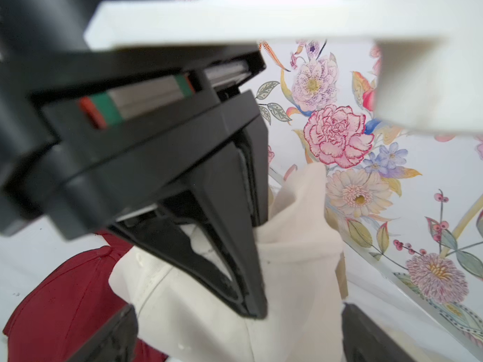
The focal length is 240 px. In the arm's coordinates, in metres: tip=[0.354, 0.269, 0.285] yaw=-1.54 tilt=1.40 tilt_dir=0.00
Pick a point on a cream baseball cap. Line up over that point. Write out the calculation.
Cream baseball cap: at (238, 341)
Spot straight below the gripper: (240, 319)
Offset right in the picture ≈ 0.003 m
Offset up in the picture ≈ 0.003 m
Picture right, in the arm's axes = (cos(yaw), sin(yaw)) = (cos(-1.54), sin(-1.54)) = (0.031, -1.000)
Picture up, in the arm's axes = (-sin(yaw), cos(yaw)) = (1.000, 0.031)
Move = offset right · picture right + offset up · picture up = 0.003 · (0.031, -1.000) + 0.003 · (1.000, 0.031) = (0.003, -0.003) m
Target = tip + move = (0.354, 0.269) + (0.003, -0.003) = (0.357, 0.266) m
Distance to move = √(0.003² + (-0.003)²) = 0.004 m
Lined up before moving (within 0.02 m)? 0.004 < 0.02, so yes
